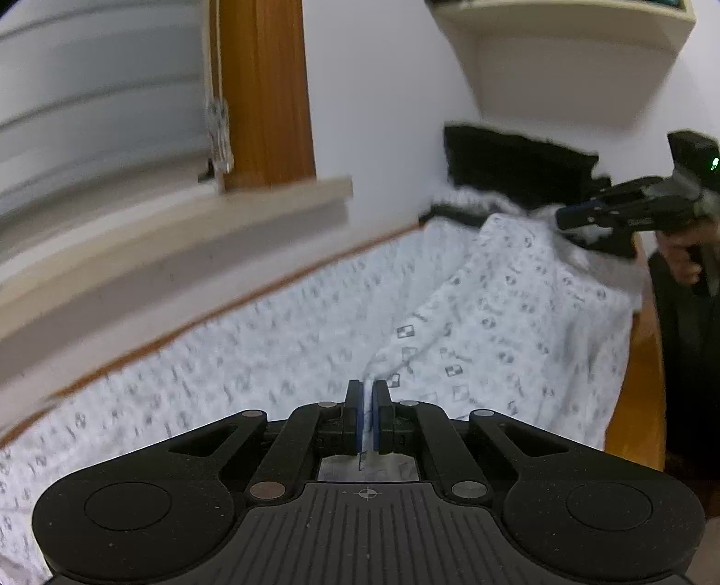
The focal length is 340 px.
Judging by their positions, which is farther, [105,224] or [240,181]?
[240,181]

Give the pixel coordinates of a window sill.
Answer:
(176, 231)

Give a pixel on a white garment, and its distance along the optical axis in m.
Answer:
(475, 313), 0.214 m

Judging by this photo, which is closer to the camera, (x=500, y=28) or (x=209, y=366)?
(x=209, y=366)

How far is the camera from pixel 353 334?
0.957 feet

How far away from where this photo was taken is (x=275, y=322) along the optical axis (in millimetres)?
315

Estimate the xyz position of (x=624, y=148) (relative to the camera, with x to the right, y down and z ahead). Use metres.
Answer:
(0.608, -0.340, 0.560)

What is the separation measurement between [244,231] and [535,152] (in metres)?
0.507

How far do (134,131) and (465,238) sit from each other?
48.4cm

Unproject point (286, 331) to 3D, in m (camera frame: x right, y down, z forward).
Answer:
(-0.066, 0.035, 0.302)

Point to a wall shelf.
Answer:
(566, 33)

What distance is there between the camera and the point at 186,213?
12.63 inches

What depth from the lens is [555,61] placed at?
0.581m

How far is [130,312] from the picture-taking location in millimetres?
294

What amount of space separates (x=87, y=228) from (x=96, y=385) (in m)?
0.200

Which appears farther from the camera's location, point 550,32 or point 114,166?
point 550,32

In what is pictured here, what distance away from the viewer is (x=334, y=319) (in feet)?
1.041

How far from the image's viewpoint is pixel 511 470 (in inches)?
2.41

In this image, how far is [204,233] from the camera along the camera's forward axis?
30.7 centimetres

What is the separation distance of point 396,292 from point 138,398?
0.270 meters
